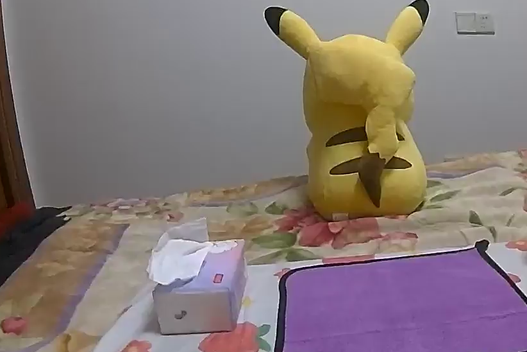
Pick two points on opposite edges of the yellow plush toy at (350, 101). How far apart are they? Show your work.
Physical size ~ 35.0 cm
Endpoints: (347, 34), (357, 217)
Size in pixels = sqrt((357 - 347)**2 + (217 - 34)**2) = 183 px
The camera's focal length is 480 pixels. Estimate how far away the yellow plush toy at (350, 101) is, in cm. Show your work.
Distance = focal length * physical size / size in pixels = 480 * 35.0 / 183 = 91.8 cm
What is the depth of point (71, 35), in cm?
164.4
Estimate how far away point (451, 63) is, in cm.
178.3
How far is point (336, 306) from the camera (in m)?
0.559
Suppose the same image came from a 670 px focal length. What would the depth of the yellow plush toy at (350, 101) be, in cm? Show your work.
Distance = focal length * physical size / size in pixels = 670 * 35.0 / 183 = 128.1 cm
